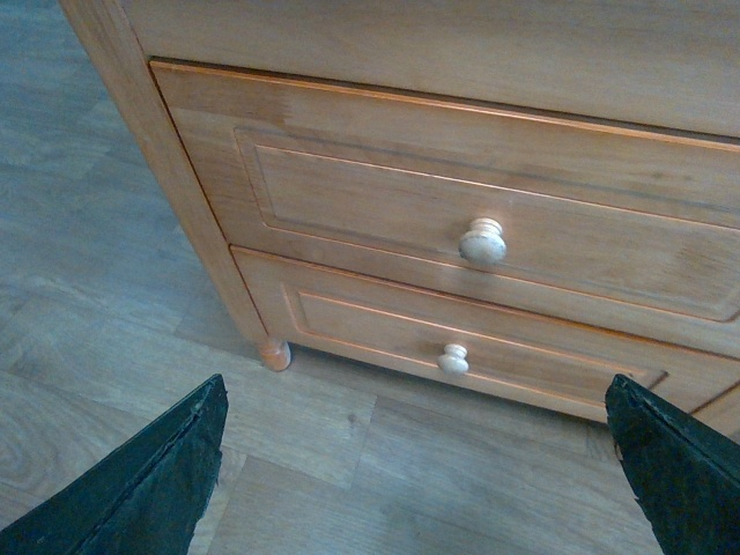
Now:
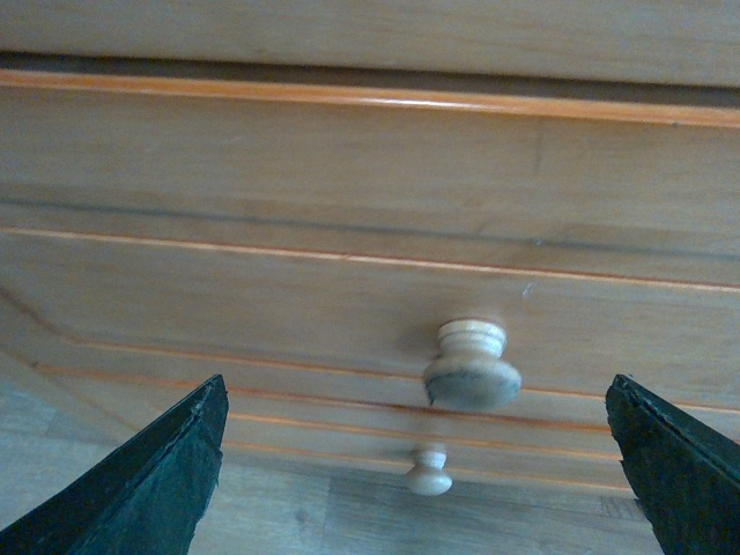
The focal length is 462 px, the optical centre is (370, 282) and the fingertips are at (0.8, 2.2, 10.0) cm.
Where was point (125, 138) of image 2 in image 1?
[358, 112]
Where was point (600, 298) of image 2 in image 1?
[545, 208]
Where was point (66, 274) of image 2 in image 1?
[293, 177]
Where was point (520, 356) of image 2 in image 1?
[509, 245]
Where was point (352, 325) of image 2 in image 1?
[428, 218]
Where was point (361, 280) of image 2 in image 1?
[436, 189]
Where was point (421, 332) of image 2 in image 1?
[462, 225]
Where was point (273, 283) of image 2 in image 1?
[398, 188]
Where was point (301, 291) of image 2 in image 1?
[409, 194]
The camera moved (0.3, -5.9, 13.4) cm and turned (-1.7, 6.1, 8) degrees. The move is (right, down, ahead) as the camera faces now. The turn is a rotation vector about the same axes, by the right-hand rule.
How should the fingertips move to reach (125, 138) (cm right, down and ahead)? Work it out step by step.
In image 1: (358, 112)
Lens distortion: small
Without the rotation = (358, 112) rotated by (1.7, -6.1, -8) degrees = (283, 101)
Disparity in x = 283 - 125 = 158 px
Pixels from centre = 283 - 370 = -87 px
Depth = (focal length * move right - pixels from centre * move ahead) / disparity = (462 * 0.3 - (-87) * 13.4) / 158 = (138.6 - (-1165.8)) / 158 = 1304.4 / 158 = 8.3 cm
Right of the camera = (x - centre x) * depth / focal length = (125 - 370) * 8.3 / 462 = -4.4 cm
Down from the camera = (y - centre y) * depth / focal length = (138 - 282) * 8.3 / 462 = -2.6 cm
From the fingertips = (right, down, depth) - fingertips = (-4.4, -2.6, 8.3) - (0.8, 2.2, 10.0) = (-5.2, -4.8, -1.7) cm
Between the fingers? no
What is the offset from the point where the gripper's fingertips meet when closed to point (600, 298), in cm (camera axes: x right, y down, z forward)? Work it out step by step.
In image 1: (545, 208)
Lens distortion: small
Without the rotation = (545, 208) rotated by (1.7, -6.1, -8) degrees = (479, 177)
Disparity in x = 479 - 600 = -121 px
Pixels from centre = 479 - 370 = 109 px
Depth = (focal length * move right - pixels from centre * move ahead) / disparity = (462 * 0.3 - 109 * 13.4) / (-121) = (138.6 - 1460.6) / (-121) = -1322 / (-121) = 10.9 cm
Right of the camera = (x - centre x) * depth / focal length = (600 - 370) * 10.9 / 462 = 5.4 cm
Down from the camera = (y - centre y) * depth / focal length = (298 - 282) * 10.9 / 462 = 0.4 cm
From the fingertips = (right, down, depth) - fingertips = (5.4, 0.4, 10.9) - (0.8, 2.2, 10.0) = (4.6, -1.8, 0.9) cm
Between the fingers? no
